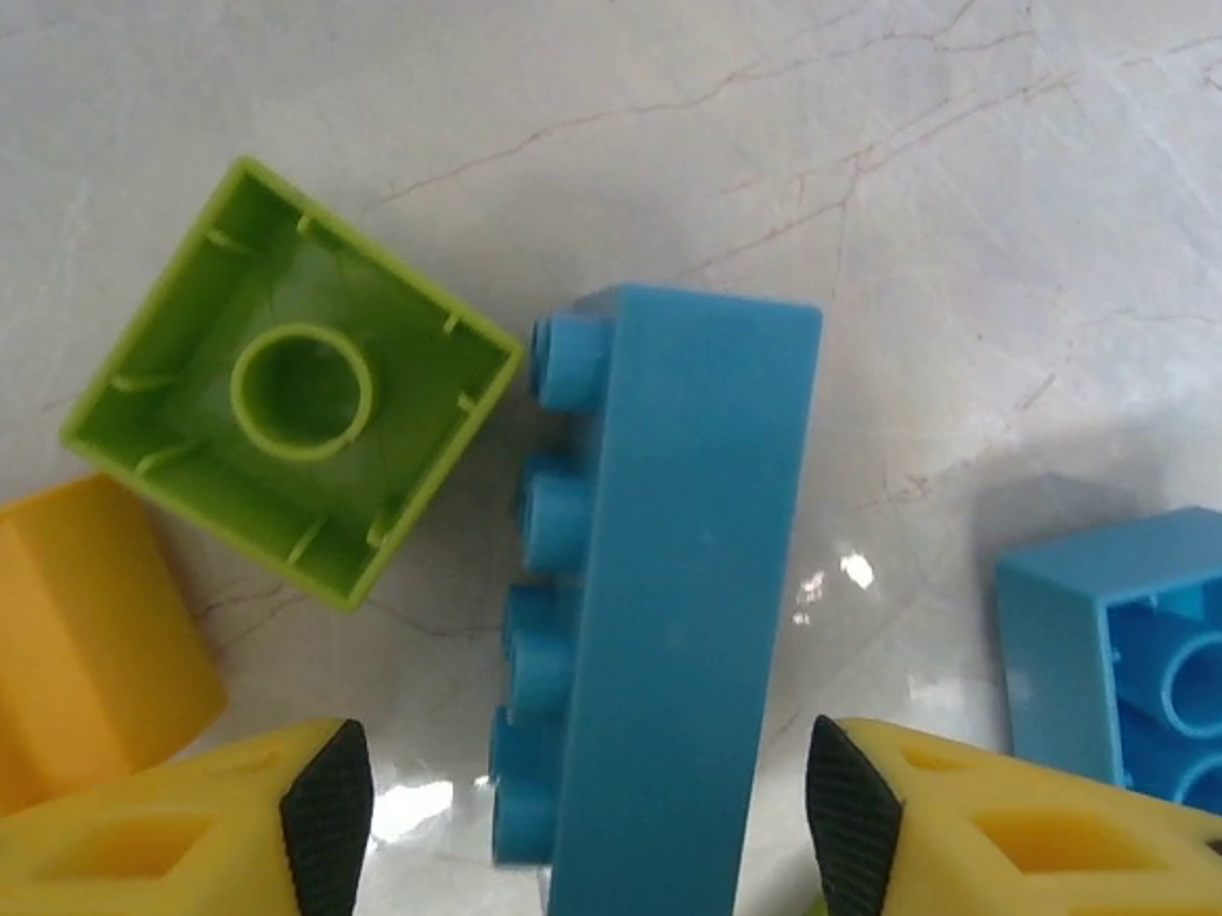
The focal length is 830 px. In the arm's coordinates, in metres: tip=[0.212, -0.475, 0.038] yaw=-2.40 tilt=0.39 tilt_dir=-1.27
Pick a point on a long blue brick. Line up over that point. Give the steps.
Long blue brick: pixel (661, 617)
Going straight down, the gripper lands at: (590, 762)
Offset right in the image ~ 0.005 m
Offset up in the image ~ 0.021 m
Image right, in the arm's axes = (cos(yaw), sin(yaw)) = (cos(-2.40), sin(-2.40)) = (-0.737, -0.675)
Image up, in the arm's axes = (-sin(yaw), cos(yaw)) = (0.675, -0.737)
Move = offset right * image right + offset up * image up = 0.005 * (-0.737, -0.675) + 0.021 * (0.675, -0.737) = (0.010, -0.019) m
Target = tip + move = (0.212, -0.475) + (0.010, -0.019) = (0.222, -0.494) m
Length of the move = sqrt(0.010**2 + (-0.019)**2) = 0.021 m
Lined up before the move (within 0.02 m)? 0.021 >= 0.02, so no
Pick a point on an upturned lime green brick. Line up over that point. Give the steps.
Upturned lime green brick: pixel (294, 378)
Going straight down, the gripper lands at: (590, 762)
Offset right in the image ~ -0.032 m
Offset up in the image ~ 0.044 m
Image right, in the arm's axes = (cos(yaw), sin(yaw)) = (cos(-2.40), sin(-2.40)) = (-0.737, -0.675)
Image up, in the arm's axes = (-sin(yaw), cos(yaw)) = (0.675, -0.737)
Move = offset right * image right + offset up * image up = -0.032 * (-0.737, -0.675) + 0.044 * (0.675, -0.737) = (0.053, -0.011) m
Target = tip + move = (0.212, -0.475) + (0.053, -0.011) = (0.265, -0.486) m
Length of the move = sqrt(0.053**2 + (-0.011)**2) = 0.054 m
Lined up before the move (within 0.02 m)? 0.054 >= 0.02, so no
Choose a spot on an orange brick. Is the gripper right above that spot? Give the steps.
Orange brick: pixel (53, 638)
Going straight down, the gripper lands at: (590, 762)
Offset right in the image ~ -0.054 m
Offset up in the image ~ 0.018 m
Image right, in the arm's axes = (cos(yaw), sin(yaw)) = (cos(-2.40), sin(-2.40)) = (-0.737, -0.675)
Image up, in the arm's axes = (-sin(yaw), cos(yaw)) = (0.675, -0.737)
Move = offset right * image right + offset up * image up = -0.054 * (-0.737, -0.675) + 0.018 * (0.675, -0.737) = (0.052, 0.023) m
Target = tip + move = (0.212, -0.475) + (0.052, 0.023) = (0.264, -0.452) m
Length of the move = sqrt(0.052**2 + 0.023**2) = 0.057 m
Lined up (within 0.02 m)? 0.057 >= 0.02, so no
